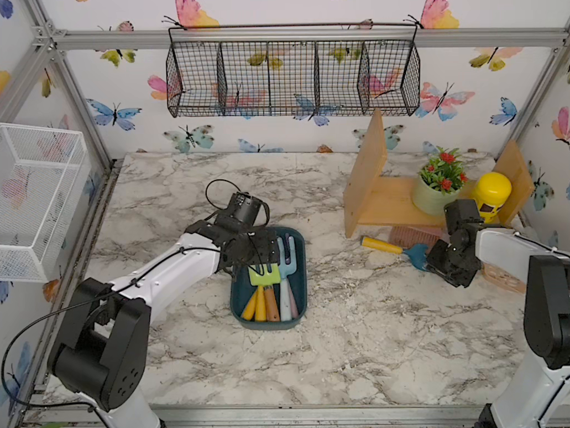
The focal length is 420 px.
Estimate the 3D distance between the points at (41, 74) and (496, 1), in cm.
103.0
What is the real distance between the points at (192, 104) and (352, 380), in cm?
71.0
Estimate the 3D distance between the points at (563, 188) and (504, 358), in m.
0.432
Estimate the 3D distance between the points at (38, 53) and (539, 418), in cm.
114.5
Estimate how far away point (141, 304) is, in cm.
48.3
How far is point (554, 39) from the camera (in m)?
0.961
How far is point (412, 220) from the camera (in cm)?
101.1
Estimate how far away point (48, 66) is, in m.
0.978
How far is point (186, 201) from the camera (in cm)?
113.6
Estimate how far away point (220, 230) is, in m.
0.669
